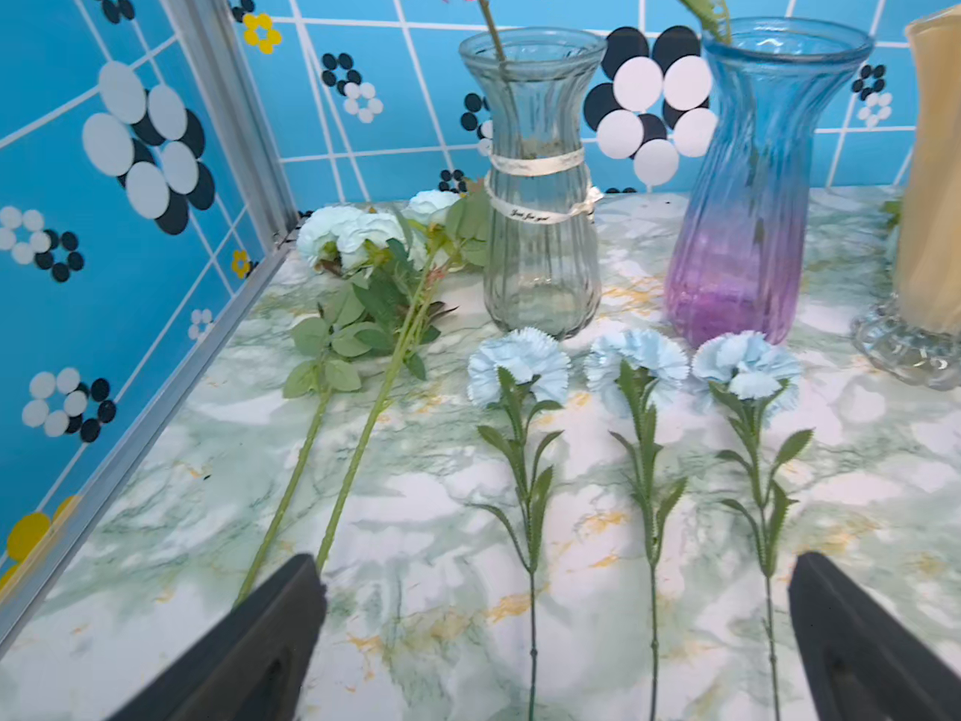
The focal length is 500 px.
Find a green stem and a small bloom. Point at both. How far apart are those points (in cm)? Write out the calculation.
Green stem: pixel (326, 392), depth: about 38.6 cm
Small bloom: pixel (525, 352), depth: about 36.7 cm
Offset across the image: about 15.8 cm
Depth offset = 38.6 - 36.7 = 1.9 cm
Distance = sqrt(offset across the image^2 + depth offset^2) = sqrt(15.8^2 + 1.9^2) = 15.9 cm
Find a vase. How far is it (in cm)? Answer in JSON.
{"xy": [784, 63], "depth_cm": 28.3}
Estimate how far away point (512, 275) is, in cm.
40.4
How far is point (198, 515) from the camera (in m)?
0.32
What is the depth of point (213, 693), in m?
0.07
